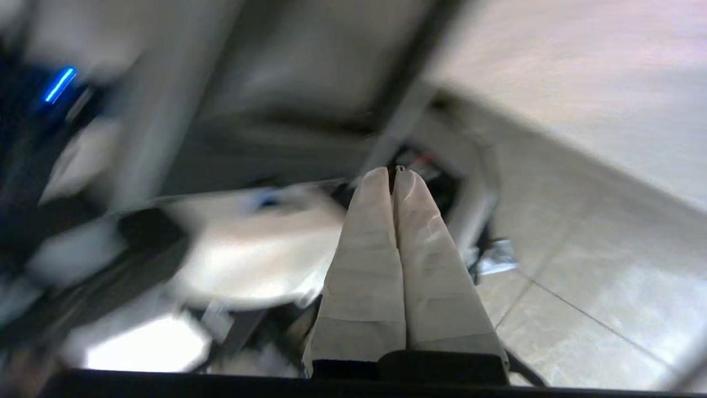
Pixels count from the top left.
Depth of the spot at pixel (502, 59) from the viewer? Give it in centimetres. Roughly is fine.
Approximately 32 cm.
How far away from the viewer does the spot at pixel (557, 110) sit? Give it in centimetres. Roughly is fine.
Approximately 31 cm.
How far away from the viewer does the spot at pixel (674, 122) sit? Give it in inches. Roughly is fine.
Approximately 11 in.
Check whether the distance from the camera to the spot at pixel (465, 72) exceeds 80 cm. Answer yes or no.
No.
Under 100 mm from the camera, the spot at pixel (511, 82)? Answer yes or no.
No.
